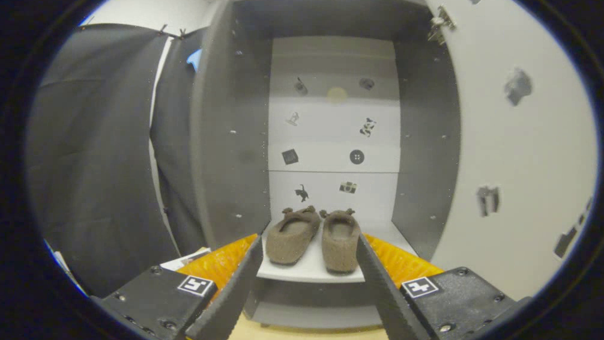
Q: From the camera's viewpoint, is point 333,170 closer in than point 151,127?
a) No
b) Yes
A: b)
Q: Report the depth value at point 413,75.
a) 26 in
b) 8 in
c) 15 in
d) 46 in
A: c)
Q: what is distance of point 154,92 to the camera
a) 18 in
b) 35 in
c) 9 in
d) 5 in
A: b)
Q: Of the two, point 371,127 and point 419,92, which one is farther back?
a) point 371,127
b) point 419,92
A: a)
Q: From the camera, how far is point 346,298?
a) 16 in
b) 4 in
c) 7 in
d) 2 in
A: a)
